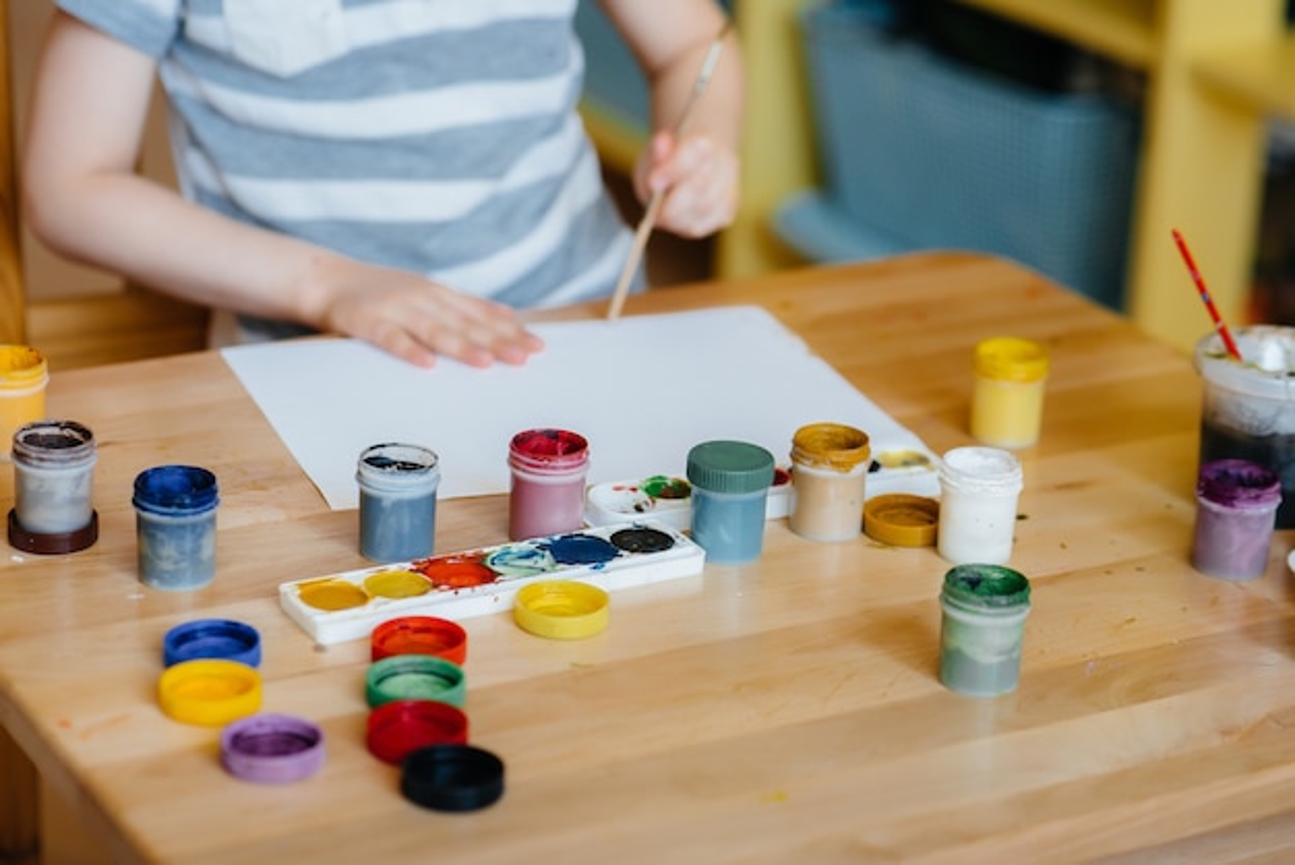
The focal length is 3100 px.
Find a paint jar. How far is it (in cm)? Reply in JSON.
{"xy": [981, 630], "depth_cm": 122.0}
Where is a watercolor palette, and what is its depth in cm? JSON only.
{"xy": [487, 578], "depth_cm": 128.0}
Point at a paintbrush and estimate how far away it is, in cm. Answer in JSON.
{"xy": [660, 191], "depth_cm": 165.8}
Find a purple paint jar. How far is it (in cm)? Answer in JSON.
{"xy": [1233, 518], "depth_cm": 132.4}
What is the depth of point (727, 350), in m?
1.561
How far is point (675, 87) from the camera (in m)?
1.856
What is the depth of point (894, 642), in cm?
126.7
